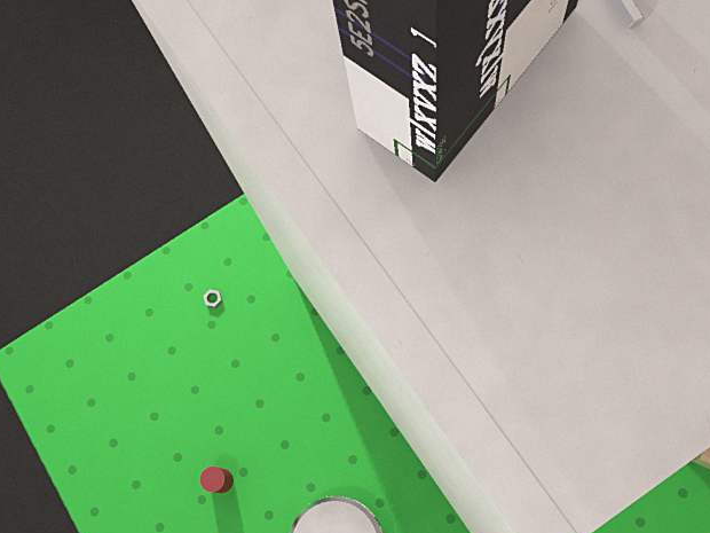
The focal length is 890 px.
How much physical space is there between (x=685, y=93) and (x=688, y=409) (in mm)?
121

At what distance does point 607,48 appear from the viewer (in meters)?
0.353

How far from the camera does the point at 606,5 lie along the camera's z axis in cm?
35.8

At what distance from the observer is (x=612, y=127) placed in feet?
1.130

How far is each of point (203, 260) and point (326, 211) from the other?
0.578 metres

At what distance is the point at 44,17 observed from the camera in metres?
1.986

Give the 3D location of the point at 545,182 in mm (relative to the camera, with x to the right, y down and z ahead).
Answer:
(72, -32, 341)

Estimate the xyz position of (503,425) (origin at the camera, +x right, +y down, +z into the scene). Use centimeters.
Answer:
(5.3, 5.6, 31.8)

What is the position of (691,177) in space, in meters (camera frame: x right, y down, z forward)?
(0.125, -0.033, 0.336)

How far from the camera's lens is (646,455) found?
1.020 ft

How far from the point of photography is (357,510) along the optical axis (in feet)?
2.596

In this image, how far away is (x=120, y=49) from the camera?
1.947 meters

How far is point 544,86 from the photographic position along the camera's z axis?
1.152 ft

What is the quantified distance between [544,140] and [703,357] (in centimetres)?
9.9

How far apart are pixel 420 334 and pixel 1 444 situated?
1.608 meters

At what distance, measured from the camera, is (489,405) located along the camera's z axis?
320mm
